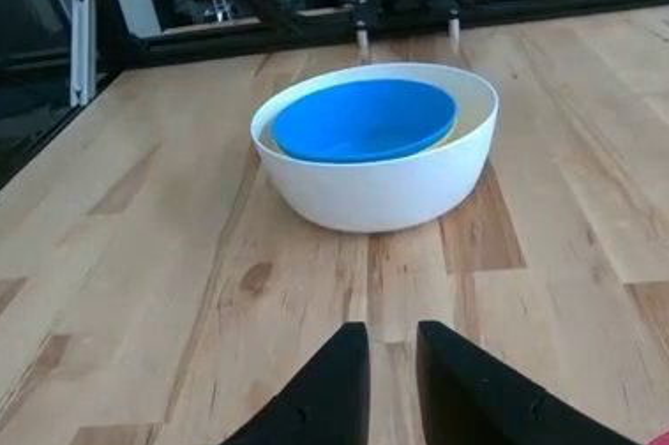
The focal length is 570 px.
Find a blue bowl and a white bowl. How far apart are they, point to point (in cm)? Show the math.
Blue bowl: at (366, 120), depth ≈ 41.6 cm
White bowl: at (371, 196), depth ≈ 32.3 cm
Difference across the image ≈ 6.3 cm
Depth difference = 41.6 − 32.3 = 9.3 cm
Total distance = √(difference across the image² + depth difference²) = √(6.3² + 9.3²) = 11.2 cm
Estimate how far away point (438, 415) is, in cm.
8.9
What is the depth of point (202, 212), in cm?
40.7
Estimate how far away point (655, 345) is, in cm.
25.6
